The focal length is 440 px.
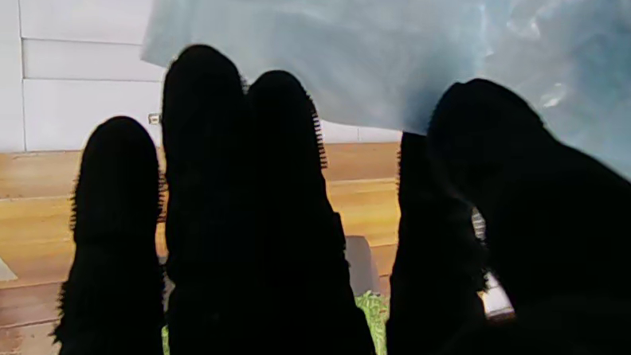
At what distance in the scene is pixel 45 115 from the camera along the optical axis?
0.290 metres

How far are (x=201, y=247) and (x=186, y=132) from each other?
0.024m

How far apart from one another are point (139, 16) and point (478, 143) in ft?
0.963

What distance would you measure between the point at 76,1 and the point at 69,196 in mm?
135

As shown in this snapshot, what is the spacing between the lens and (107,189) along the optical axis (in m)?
0.098

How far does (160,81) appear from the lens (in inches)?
12.37

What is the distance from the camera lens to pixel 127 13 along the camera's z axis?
0.976ft

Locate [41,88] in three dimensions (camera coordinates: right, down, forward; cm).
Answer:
(-18.7, -6.1, 28.6)

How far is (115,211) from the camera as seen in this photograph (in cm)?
9.8

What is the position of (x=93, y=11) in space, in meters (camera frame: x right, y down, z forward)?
(-0.155, -0.116, 0.289)

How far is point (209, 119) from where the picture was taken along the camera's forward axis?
0.089 meters

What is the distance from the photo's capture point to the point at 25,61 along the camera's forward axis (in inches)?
11.02

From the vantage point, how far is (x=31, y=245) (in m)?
0.295

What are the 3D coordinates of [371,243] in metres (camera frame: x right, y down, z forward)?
(0.047, 0.055, 0.379)

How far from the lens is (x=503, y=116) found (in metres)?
0.080

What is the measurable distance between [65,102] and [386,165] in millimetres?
257

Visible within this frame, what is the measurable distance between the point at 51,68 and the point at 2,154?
2.57 inches
